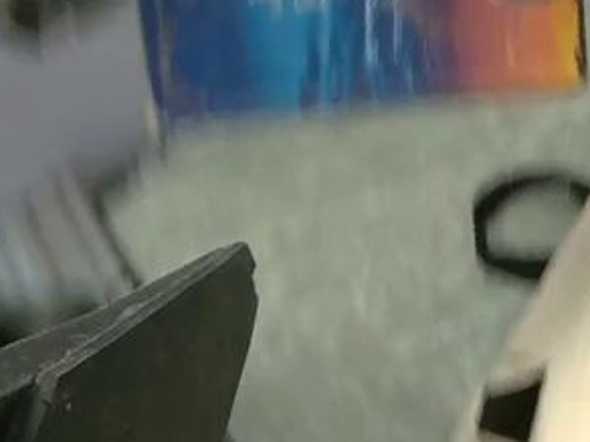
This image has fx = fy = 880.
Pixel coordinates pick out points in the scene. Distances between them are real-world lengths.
the spot at [241, 140] to the spot at [156, 358] dist ... 668 mm
the spot at [241, 140] camera range ... 782 mm
estimated depth of the spot at [588, 376] ... 434 mm
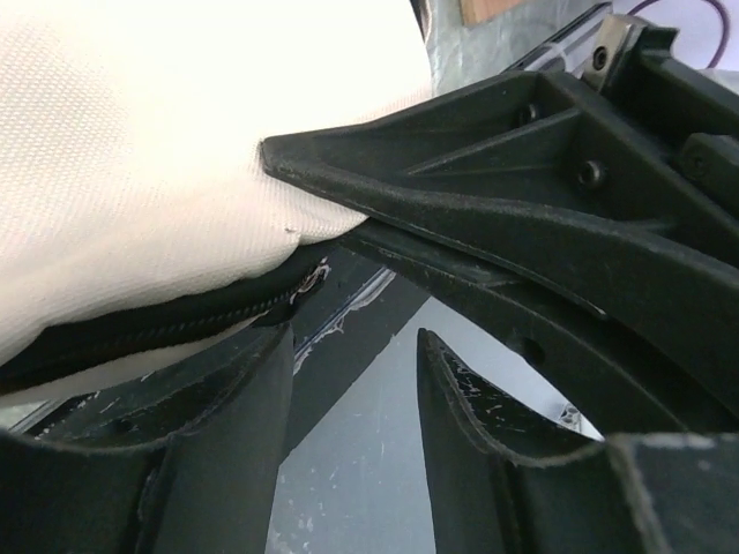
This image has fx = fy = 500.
the spot at [334, 234] to the spot at [137, 40] dist ... 62 mm
the spot at [325, 241] camera range ... 118 mm
estimated depth of the spot at [104, 263] ... 95 mm
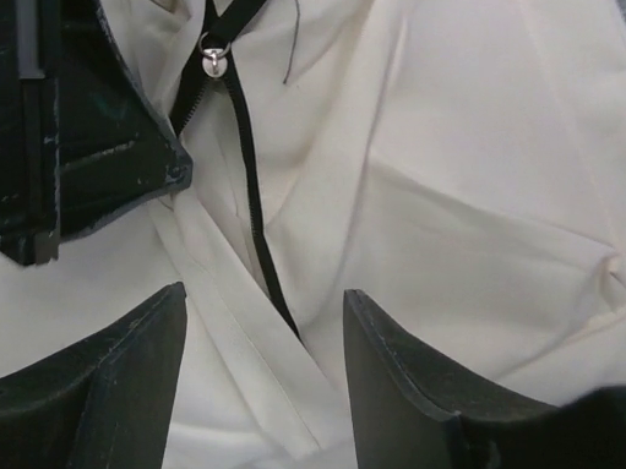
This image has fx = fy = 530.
the spot at [404, 298] to the spot at [429, 152] dist ... 63 mm
the spot at [463, 90] camera range ... 234 mm
estimated depth of the spot at [55, 229] ... 136 mm
